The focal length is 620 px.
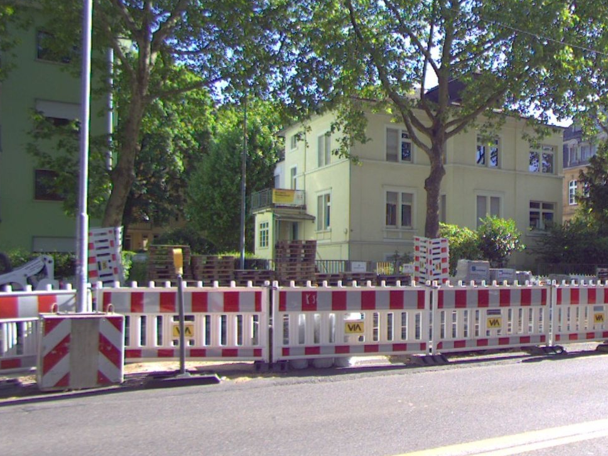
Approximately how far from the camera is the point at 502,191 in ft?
116

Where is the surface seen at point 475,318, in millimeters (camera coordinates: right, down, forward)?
(5589, 2840, 19569)

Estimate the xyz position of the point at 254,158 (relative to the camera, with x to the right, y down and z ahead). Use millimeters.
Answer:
(-3873, -5542, 53113)

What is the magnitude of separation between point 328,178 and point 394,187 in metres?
3.76

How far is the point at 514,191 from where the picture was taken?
35.8 m

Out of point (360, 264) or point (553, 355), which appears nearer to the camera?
point (553, 355)

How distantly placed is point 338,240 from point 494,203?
9620 mm

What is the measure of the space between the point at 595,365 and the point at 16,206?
25423 millimetres

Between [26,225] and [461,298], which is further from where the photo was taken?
[26,225]

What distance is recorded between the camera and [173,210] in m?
69.3

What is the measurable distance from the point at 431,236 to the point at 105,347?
18.3 meters

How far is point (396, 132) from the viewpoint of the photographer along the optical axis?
34.7 m

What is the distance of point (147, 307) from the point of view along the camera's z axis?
27.1ft

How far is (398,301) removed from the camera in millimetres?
8379

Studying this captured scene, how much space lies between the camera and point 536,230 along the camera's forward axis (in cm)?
3633

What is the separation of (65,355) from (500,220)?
85.0ft

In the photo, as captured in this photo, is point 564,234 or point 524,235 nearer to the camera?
point 564,234

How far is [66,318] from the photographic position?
280 inches

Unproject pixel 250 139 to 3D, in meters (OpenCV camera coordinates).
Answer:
(-4.24, -7.15, 54.09)

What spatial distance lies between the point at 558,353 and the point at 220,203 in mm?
44291

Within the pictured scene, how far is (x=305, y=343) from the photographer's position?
8.12m

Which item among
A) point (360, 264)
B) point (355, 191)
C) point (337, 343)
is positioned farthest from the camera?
point (355, 191)

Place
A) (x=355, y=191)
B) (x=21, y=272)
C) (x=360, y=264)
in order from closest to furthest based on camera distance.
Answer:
(x=21, y=272)
(x=360, y=264)
(x=355, y=191)
